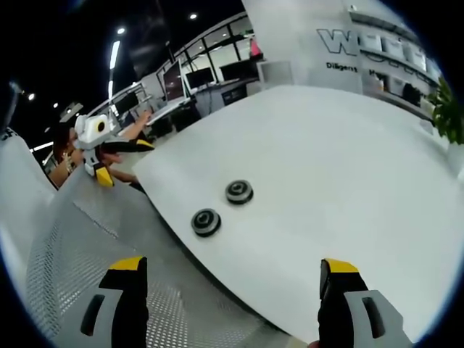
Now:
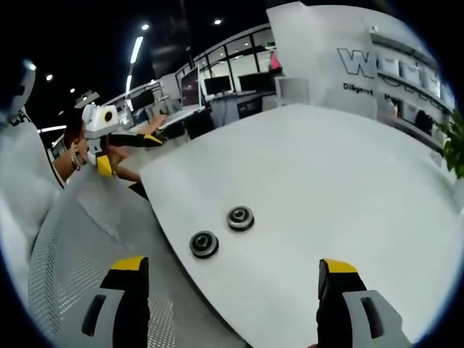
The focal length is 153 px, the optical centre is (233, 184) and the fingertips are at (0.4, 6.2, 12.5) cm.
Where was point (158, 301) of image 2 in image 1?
[163, 291]
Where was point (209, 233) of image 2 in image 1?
[210, 210]
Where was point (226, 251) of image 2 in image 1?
[228, 227]
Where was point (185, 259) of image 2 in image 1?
[187, 240]
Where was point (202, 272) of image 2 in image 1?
[207, 251]
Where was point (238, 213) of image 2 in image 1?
[237, 186]
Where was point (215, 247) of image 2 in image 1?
[217, 223]
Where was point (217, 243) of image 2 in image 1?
[218, 219]
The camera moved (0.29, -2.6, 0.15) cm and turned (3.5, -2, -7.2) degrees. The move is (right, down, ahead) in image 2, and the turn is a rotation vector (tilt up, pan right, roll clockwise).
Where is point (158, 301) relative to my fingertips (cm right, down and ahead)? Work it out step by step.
Same point in image 1: (163, 291)
Lens distortion: too large to triangulate
Depth by eye ≈ 14.2 cm
Right of the camera ≈ -10.2 cm
Down from the camera ≈ 15.7 cm
Offset = (right, down, depth) − fingertips = (-10.2, 15.7, 14.2) − (0.4, 6.2, 12.5) = (-10.6, 9.5, 1.7) cm
Would closing now pinch that exact spot? no
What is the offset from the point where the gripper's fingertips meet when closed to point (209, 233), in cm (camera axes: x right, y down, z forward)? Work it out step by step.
Same point in image 1: (210, 210)
Lens distortion: too large to triangulate
Depth by eye ≈ 22.1 cm
Right of the camera ≈ -3.6 cm
Down from the camera ≈ 7.5 cm
Offset = (right, down, depth) − fingertips = (-3.6, 7.5, 22.1) − (0.4, 6.2, 12.5) = (-4.0, 1.3, 9.6) cm
Would closing now pinch that exact spot? no
